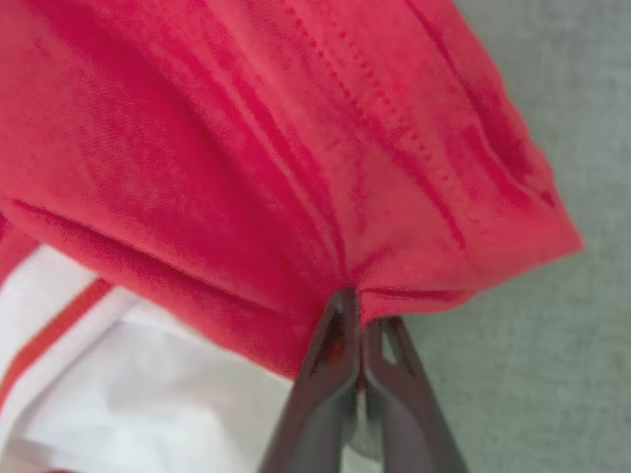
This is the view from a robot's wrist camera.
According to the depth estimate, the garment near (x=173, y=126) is 9 centimeters from the camera.
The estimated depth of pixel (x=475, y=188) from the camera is 9 centimeters.
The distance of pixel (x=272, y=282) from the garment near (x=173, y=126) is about 3 centimeters.
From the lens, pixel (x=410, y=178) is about 9 centimeters away.
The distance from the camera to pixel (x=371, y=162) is 9 centimeters.
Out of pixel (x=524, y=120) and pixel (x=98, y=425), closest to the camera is pixel (x=524, y=120).
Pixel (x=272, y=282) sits 10 centimeters from the camera.
